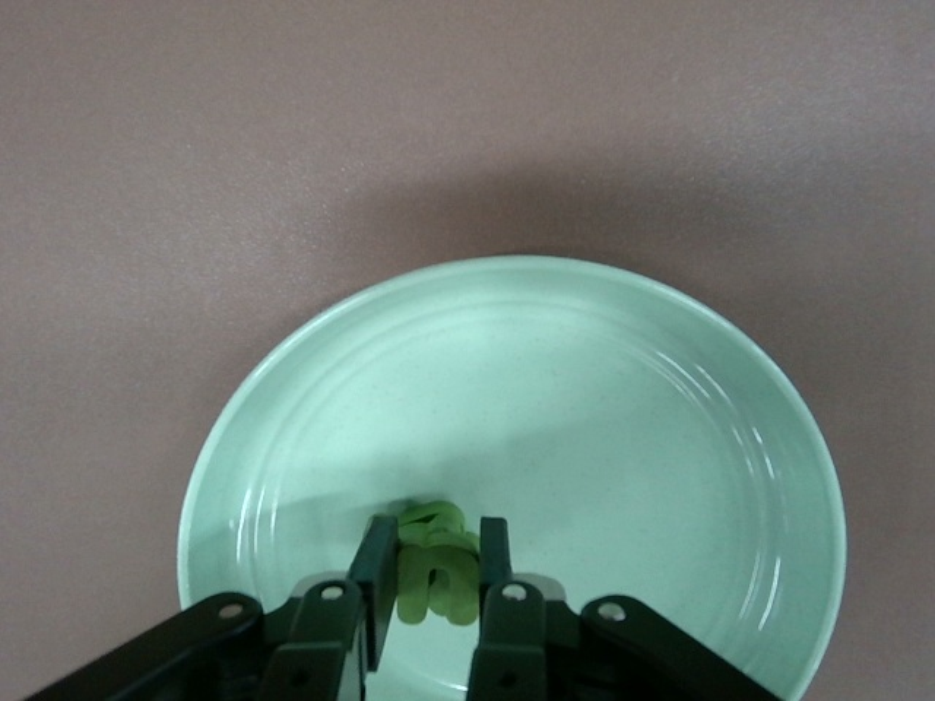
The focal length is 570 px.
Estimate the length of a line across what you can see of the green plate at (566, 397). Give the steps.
True size: about 17.7 cm
Edges: (225, 409), (840, 503)
Apparent size = sqrt((840 - 225)^2 + (503 - 409)^2) = 622 px
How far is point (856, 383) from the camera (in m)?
0.185
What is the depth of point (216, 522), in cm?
17.0
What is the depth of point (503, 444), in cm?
18.4
